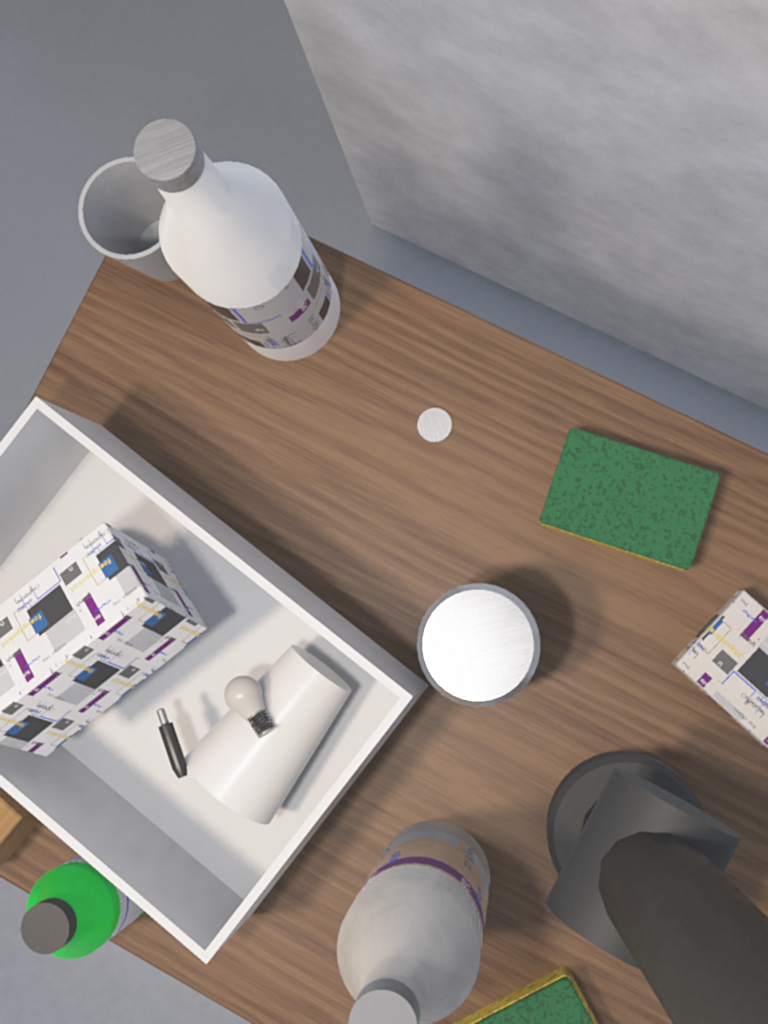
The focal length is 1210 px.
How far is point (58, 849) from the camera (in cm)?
85.7
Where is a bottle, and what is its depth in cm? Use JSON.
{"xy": [75, 911], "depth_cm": 73.6}
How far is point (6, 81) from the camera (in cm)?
164.4
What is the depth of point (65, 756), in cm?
84.6
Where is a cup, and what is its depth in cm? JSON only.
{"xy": [125, 217], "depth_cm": 85.5}
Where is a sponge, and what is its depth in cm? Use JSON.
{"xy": [629, 499], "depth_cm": 80.5}
